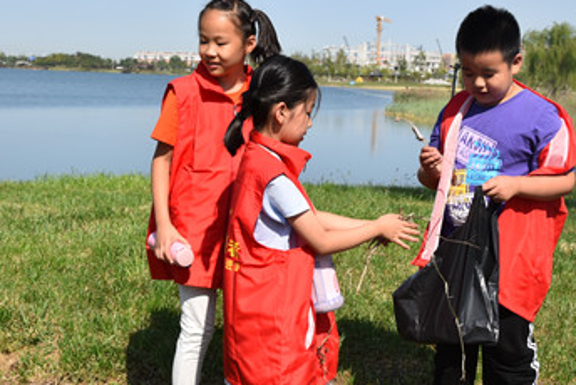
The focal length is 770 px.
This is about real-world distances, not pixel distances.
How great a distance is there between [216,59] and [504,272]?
1380mm

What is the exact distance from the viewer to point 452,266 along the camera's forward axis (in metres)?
2.91

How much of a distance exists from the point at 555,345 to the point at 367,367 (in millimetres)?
1099

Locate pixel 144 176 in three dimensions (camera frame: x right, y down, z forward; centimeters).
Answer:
(-222, -25, 1181)

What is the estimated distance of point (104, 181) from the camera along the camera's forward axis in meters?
10.7

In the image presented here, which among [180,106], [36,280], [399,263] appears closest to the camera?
[180,106]

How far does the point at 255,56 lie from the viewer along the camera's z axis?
121 inches

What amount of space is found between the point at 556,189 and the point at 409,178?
13.4m

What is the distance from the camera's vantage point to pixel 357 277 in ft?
18.0

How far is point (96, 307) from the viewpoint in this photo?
4524 mm

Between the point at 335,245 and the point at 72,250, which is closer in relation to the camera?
the point at 335,245

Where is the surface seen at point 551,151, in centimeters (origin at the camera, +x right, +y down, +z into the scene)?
(99, -15, 292)

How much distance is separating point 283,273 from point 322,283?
0.60ft

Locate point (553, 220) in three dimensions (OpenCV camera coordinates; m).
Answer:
(1.05, 0.11, 3.06)

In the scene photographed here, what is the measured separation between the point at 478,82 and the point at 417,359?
1835 millimetres

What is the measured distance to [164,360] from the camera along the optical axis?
3936 mm

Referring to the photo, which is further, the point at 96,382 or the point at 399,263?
the point at 399,263

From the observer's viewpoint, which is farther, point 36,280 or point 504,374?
point 36,280

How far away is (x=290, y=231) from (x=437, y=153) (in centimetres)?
88

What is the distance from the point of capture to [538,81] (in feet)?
198

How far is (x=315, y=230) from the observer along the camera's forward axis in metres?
2.46

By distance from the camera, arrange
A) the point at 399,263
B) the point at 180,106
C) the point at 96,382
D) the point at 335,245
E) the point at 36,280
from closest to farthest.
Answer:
the point at 335,245, the point at 180,106, the point at 96,382, the point at 36,280, the point at 399,263

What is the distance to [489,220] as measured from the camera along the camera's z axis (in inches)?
116
